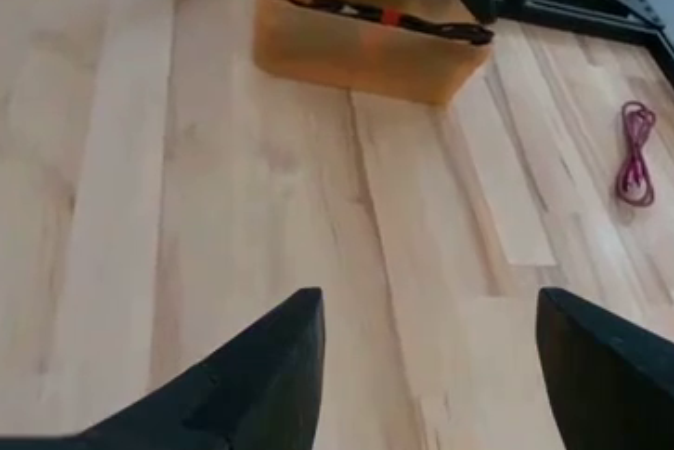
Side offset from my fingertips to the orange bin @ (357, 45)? left 0.028 m
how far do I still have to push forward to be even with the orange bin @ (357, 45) roughly 0.360 m
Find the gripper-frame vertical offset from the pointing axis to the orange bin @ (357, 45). up 0.012 m
